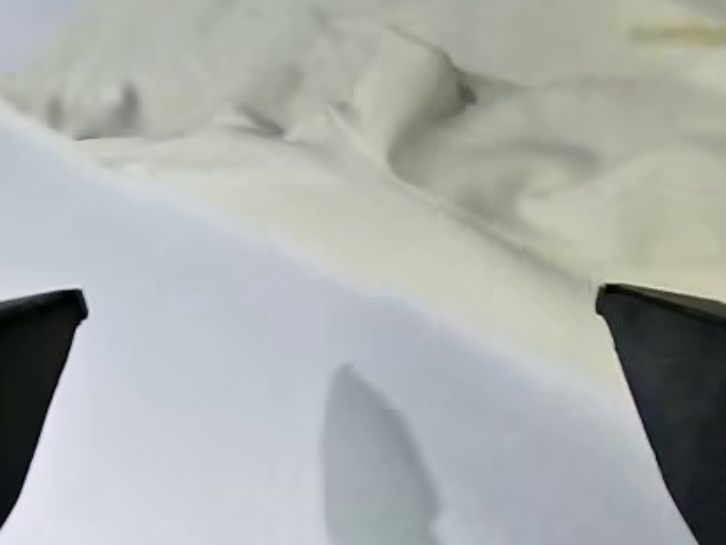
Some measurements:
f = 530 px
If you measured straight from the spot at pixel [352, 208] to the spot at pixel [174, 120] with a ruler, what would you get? 0.123 meters
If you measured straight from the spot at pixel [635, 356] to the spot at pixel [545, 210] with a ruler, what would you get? 0.083 meters
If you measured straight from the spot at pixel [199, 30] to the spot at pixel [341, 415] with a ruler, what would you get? 0.248 meters
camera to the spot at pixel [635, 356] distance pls 0.087 meters
